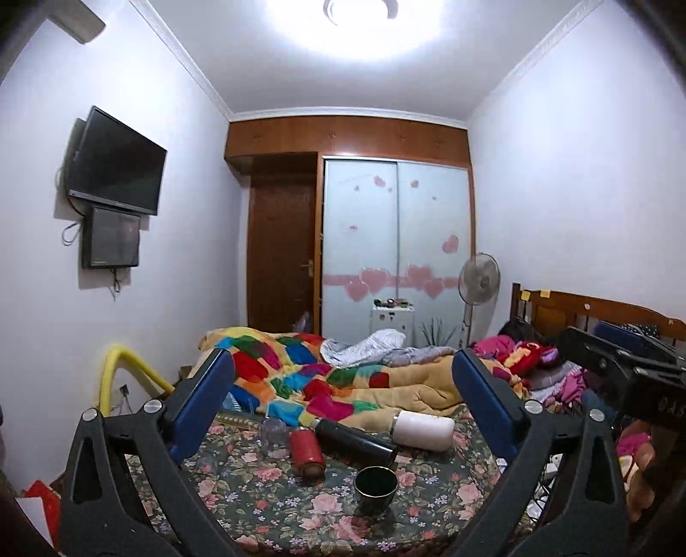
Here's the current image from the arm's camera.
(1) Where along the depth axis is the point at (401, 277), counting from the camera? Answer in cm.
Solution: 241.6 cm
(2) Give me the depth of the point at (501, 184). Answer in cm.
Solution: 182.8 cm
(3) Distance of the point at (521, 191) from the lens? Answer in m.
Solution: 1.550 m
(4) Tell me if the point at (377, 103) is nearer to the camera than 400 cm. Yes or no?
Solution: yes
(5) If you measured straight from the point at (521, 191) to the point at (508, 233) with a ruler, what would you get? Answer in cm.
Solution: 38.0 cm
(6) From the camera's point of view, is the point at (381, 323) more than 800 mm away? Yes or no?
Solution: yes
